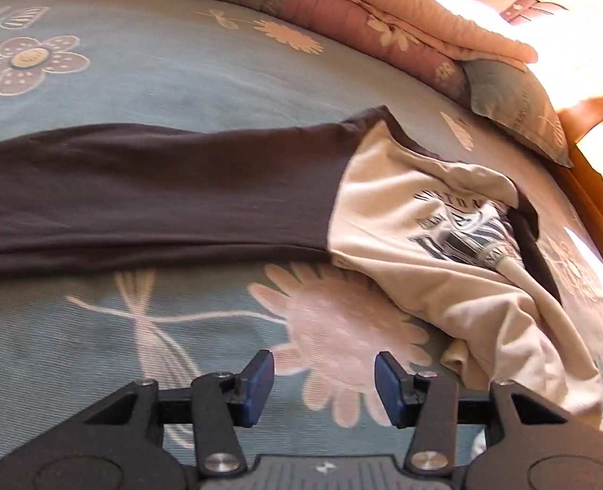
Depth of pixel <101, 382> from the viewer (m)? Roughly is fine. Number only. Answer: 0.16
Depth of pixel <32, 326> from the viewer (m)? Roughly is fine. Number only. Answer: 0.15
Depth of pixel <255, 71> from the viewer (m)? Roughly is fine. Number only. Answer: 0.45
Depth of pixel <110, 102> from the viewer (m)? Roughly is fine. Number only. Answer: 0.29
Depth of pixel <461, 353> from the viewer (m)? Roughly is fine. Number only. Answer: 0.26
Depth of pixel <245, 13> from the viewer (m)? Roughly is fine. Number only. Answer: 0.64
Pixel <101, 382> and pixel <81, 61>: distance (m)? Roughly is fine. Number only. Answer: 0.37
